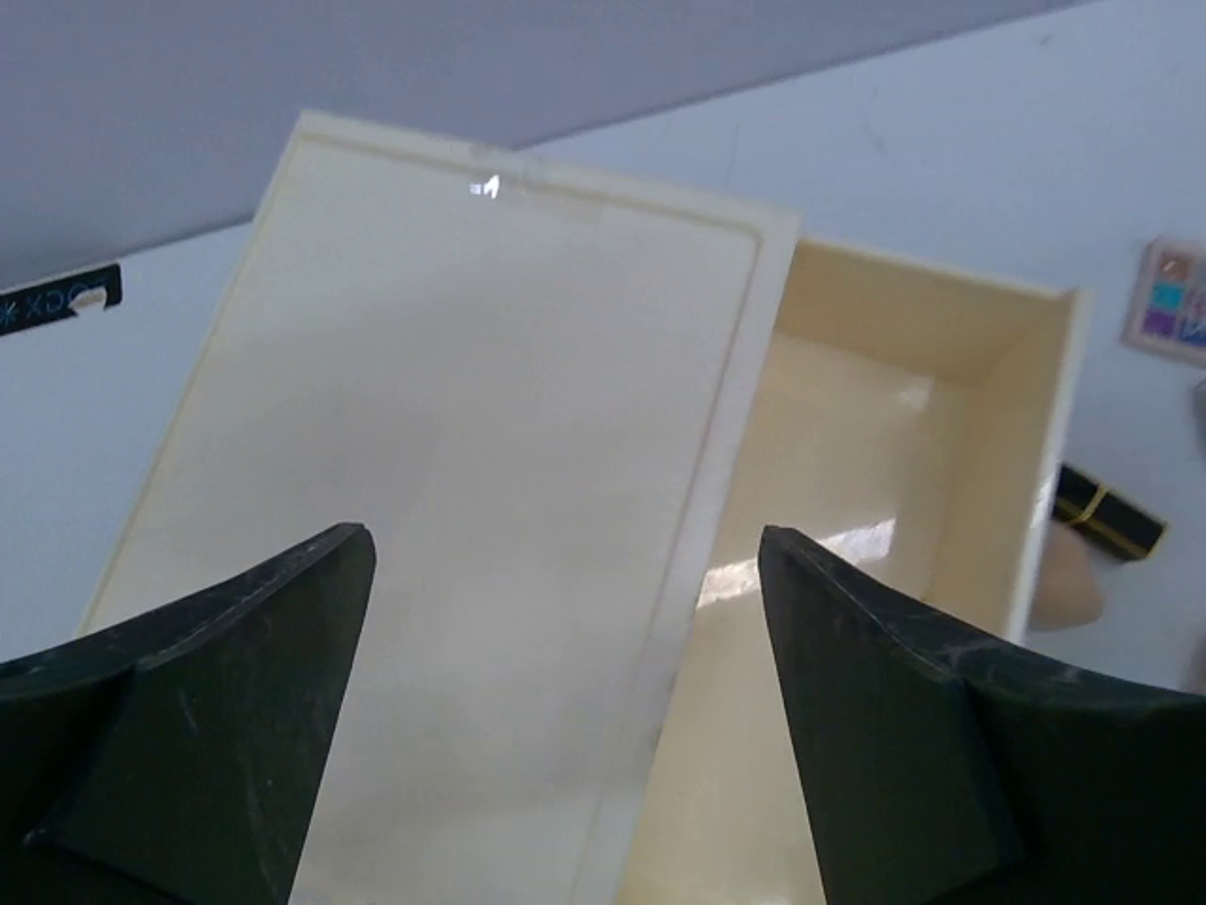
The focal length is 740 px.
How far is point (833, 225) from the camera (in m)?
0.486
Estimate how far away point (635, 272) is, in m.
0.227
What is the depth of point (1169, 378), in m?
0.435
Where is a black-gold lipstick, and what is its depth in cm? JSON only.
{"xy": [1108, 513], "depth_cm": 40.2}
